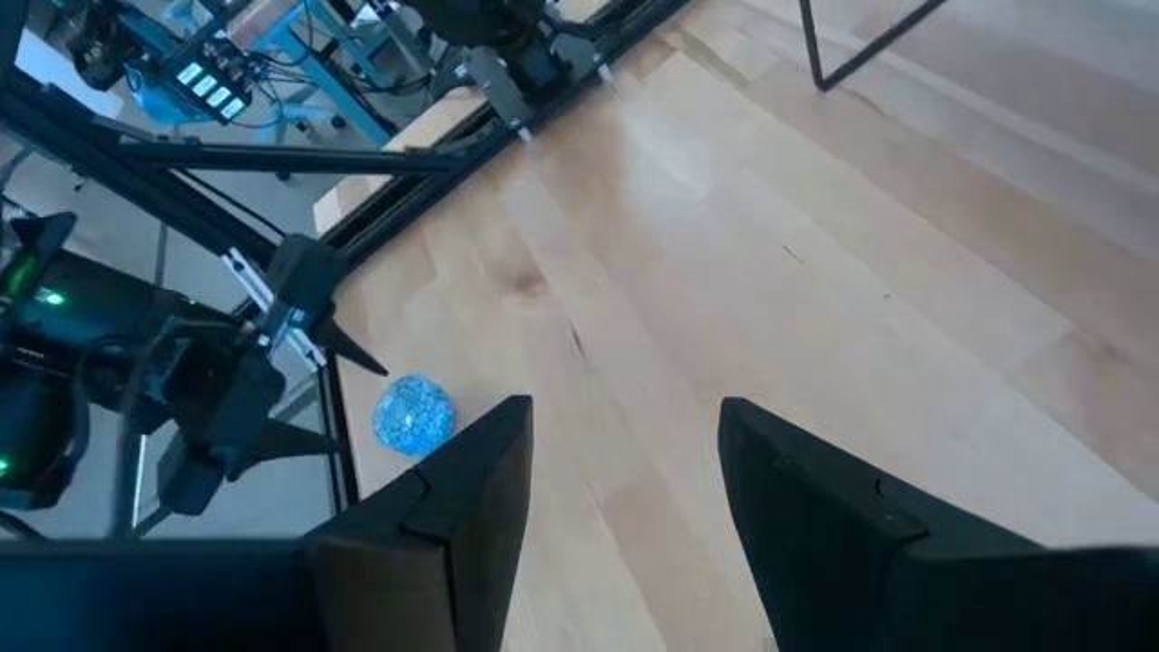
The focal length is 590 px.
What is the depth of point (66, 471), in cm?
31.5
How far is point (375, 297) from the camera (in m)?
0.635
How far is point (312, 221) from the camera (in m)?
0.770
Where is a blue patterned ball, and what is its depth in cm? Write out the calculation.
Pixel: (417, 410)
Edge pixels: (398, 451), (432, 383)
Size in the image = sqrt((432 - 398)^2 + (451 - 383)^2) = 76 px
Actual size: about 5.9 cm
Distance = focal length * actual size / size in the image = 590 * 5.9 / 76 = 45.8 cm
